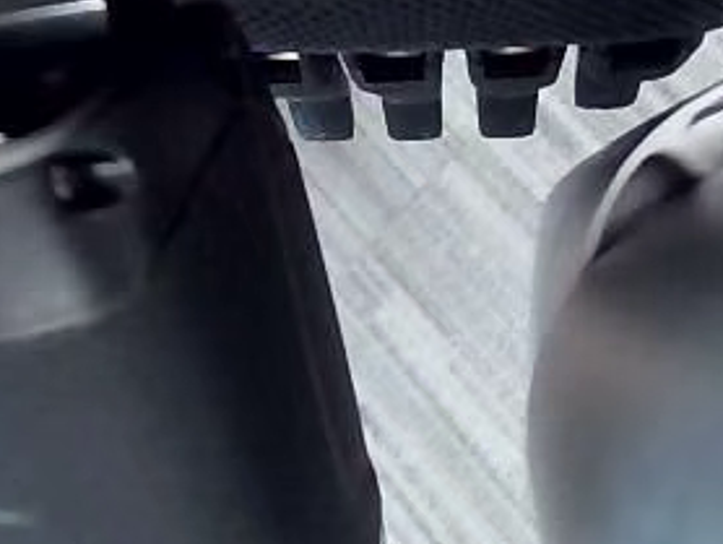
measured depth of the spot at column 427, row 516	662 mm
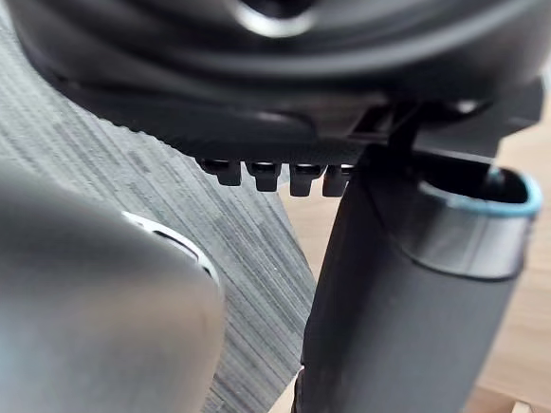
measured depth of the spot at column 129, row 174	550 mm
